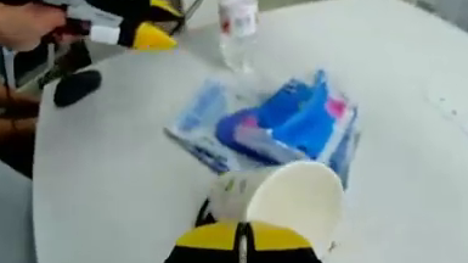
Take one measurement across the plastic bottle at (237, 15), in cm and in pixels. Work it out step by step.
Actual size ≈ 5.7 cm
Edges: (219, 15), (257, 15)
Size in pixels = 257 − 219 = 38 px
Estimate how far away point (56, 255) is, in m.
0.183
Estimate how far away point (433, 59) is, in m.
0.449
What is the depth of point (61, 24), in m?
0.224
